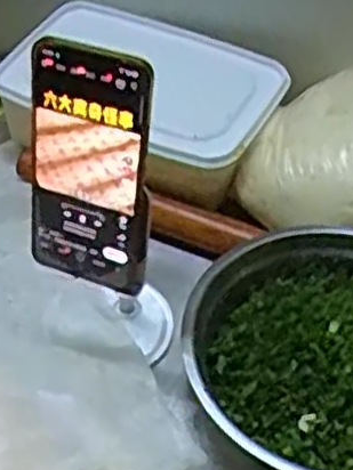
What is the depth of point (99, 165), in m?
0.524
